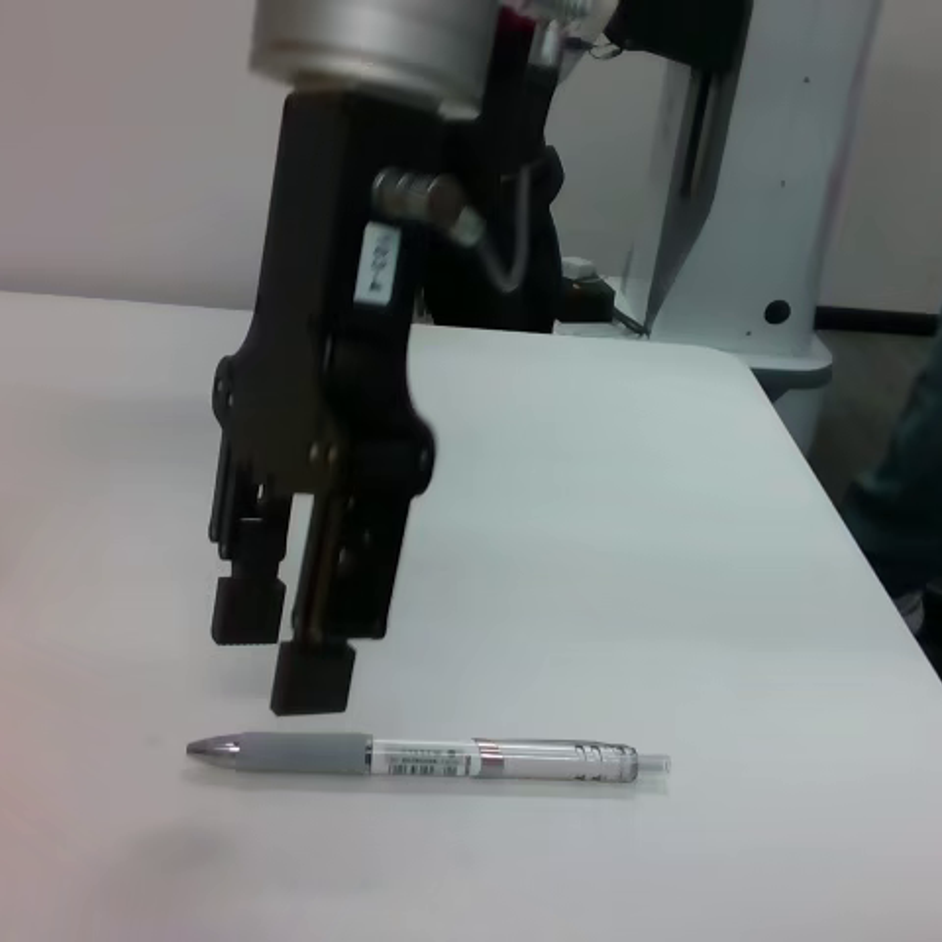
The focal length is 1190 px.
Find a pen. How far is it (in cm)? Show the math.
Pixel: (426, 758)
Opposite edges: (187, 750), (667, 764)
Span in pixels = √((667 − 187)² + (764 − 750)²) = 480 px
Actual span ≈ 15.3 cm
Distance = focal length × actual span ÷ span in pixels = 1190 × 15.3 ÷ 480 = 37.9 cm
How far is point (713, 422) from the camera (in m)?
0.629
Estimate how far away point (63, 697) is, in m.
0.392
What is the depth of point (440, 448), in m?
0.573
